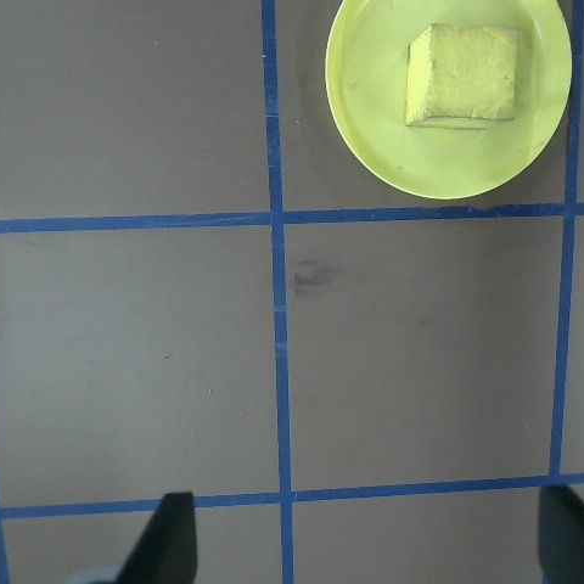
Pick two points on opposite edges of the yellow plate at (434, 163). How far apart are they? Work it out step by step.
Real size ~ 17.9 cm
Edge pixels: (329, 99), (566, 99)
Size in the image = 566 - 329 = 237 px
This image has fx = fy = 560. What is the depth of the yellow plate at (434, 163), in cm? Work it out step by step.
Distance from the camera = focal length * real size / size in the image = 560 * 17.9 / 237 = 42.3 cm
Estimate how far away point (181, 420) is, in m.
0.465
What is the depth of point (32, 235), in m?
0.430
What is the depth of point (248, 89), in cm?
42.1
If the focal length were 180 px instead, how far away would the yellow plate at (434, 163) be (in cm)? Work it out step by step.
Distance from the camera = focal length * real size / size in the image = 180 * 17.9 / 237 = 13.6 cm
